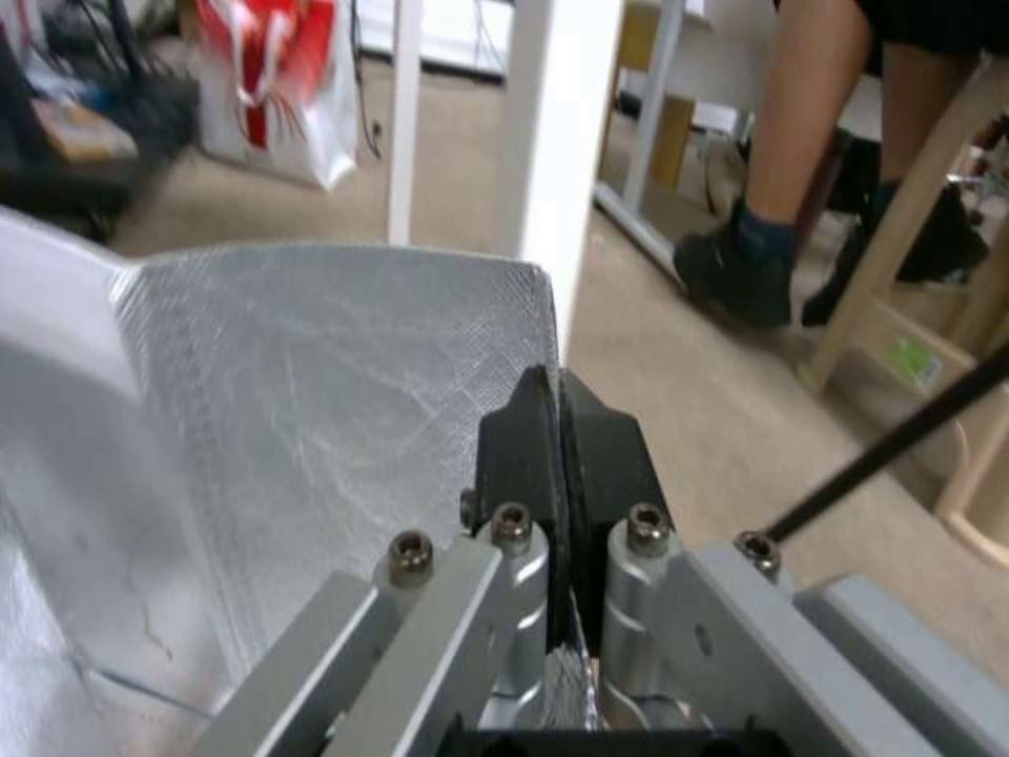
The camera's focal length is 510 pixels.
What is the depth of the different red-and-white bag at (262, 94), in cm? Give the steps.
True size ≈ 32.9 cm
Opposite edges: (200, 94), (355, 94)
Size in the image = 355 − 200 = 155 px
Distance from the camera = focal length × true size ÷ size in the image = 510 × 32.9 ÷ 155 = 108.3 cm
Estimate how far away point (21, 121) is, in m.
0.754
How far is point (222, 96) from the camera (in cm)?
108.6
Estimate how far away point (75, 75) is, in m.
1.015
